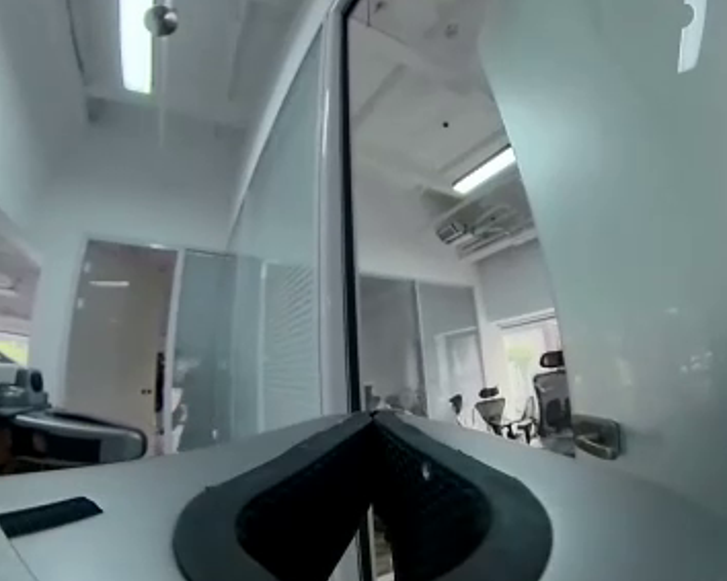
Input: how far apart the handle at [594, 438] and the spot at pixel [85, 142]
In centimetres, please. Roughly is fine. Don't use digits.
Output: Three hundred ninety-two centimetres
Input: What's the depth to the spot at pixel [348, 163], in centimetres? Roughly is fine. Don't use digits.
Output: Sixty-five centimetres
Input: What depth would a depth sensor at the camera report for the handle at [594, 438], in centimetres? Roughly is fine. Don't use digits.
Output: Fifty-three centimetres
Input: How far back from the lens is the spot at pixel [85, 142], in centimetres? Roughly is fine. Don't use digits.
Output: Two hundred sixteen centimetres
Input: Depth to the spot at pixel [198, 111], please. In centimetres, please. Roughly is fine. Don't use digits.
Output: Two hundred forty-three centimetres
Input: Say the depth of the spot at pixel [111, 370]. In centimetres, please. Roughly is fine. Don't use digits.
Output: Two hundred three centimetres
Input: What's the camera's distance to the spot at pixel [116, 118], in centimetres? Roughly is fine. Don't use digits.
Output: Two hundred thirty centimetres
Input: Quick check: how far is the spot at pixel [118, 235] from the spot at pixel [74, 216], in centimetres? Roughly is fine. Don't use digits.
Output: Forty-six centimetres
